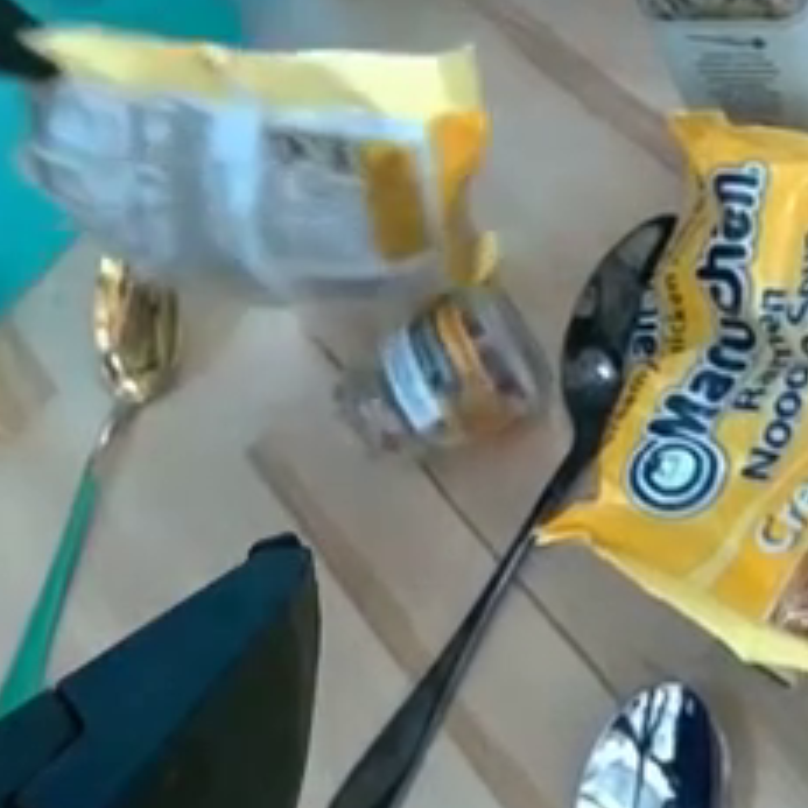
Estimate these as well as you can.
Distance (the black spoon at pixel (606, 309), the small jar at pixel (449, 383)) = 4.9 cm
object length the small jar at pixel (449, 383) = 5.8 cm
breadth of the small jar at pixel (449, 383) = 4.1 cm
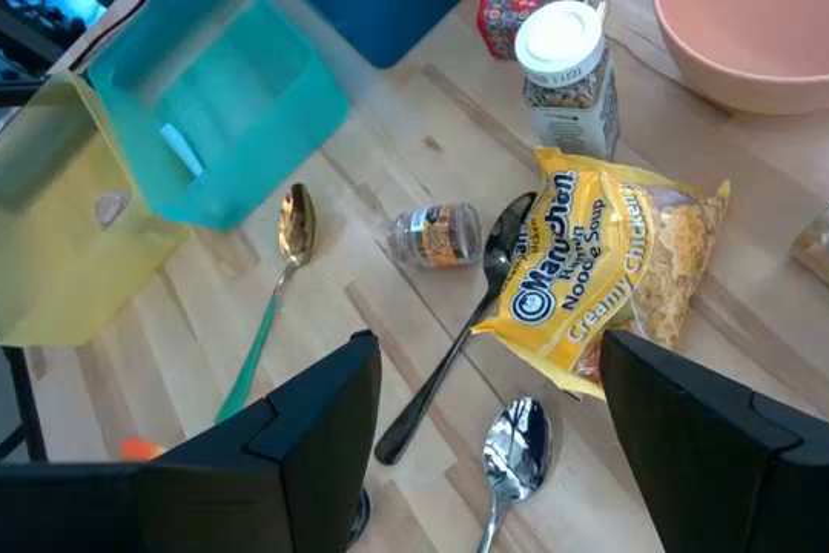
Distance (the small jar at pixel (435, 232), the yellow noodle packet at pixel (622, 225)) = 11.9 cm
